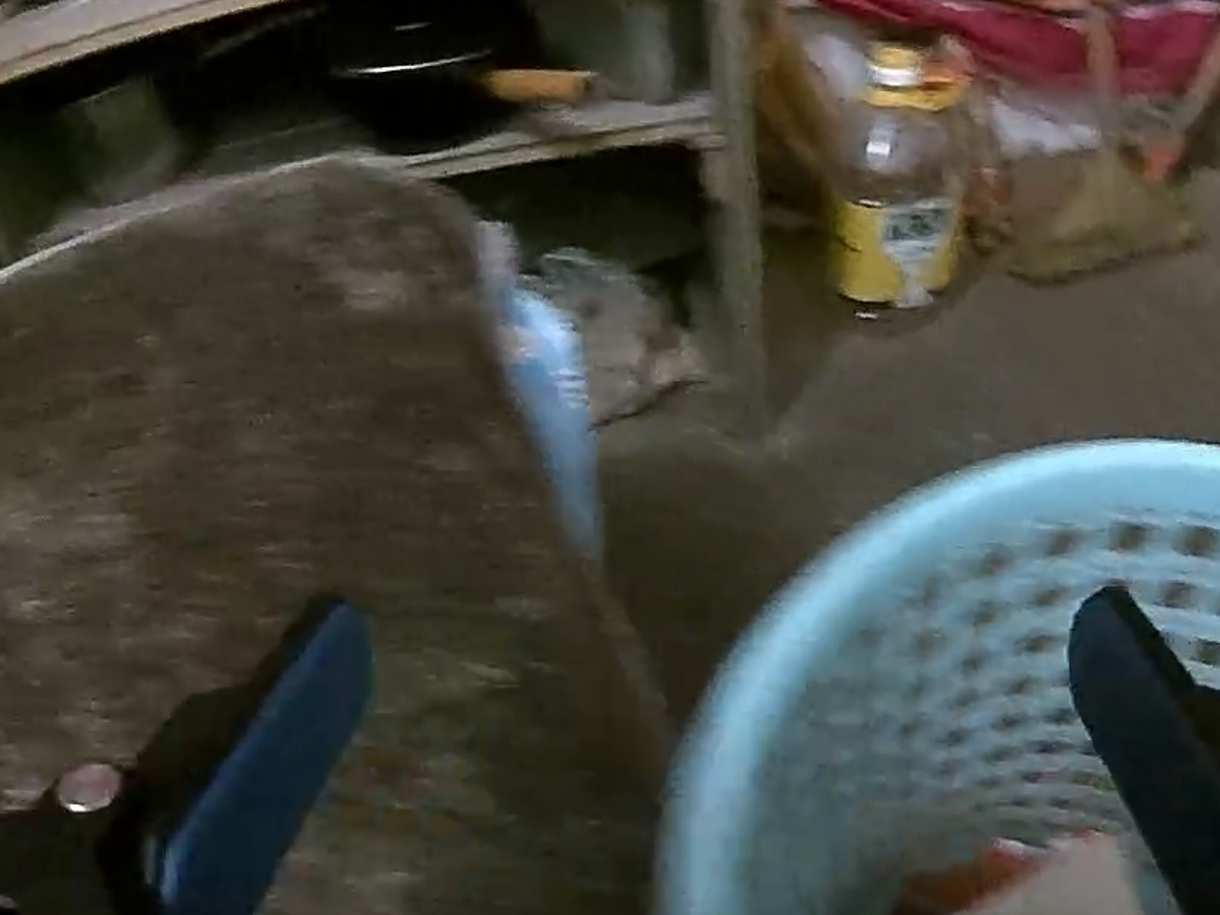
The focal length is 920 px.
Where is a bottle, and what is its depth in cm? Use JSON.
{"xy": [905, 145], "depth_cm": 101.0}
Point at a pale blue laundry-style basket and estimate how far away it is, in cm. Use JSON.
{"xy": [888, 725], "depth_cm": 26.9}
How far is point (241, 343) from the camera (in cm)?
32.0
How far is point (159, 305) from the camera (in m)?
0.35
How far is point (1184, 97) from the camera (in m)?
1.28
